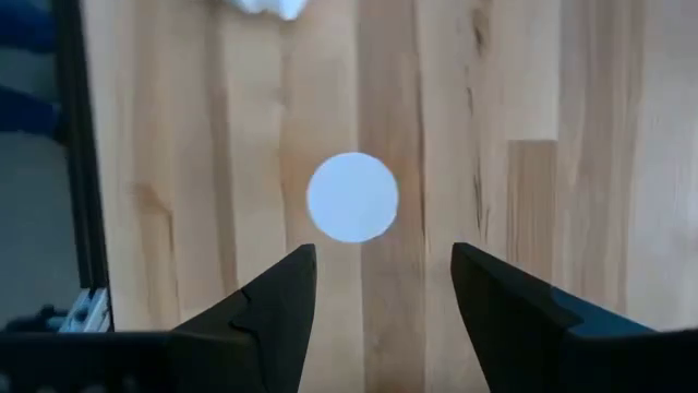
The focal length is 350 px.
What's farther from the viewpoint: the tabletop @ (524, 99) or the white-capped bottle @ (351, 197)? The tabletop is deeper.
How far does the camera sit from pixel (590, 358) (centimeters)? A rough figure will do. It's 5 centimeters away.
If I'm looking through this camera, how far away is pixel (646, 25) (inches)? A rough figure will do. It's 9 inches away.
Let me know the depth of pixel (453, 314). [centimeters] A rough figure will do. Around 25 centimeters.
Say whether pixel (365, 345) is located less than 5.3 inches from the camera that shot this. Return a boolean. false
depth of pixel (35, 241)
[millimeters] 968 millimeters, roughly.
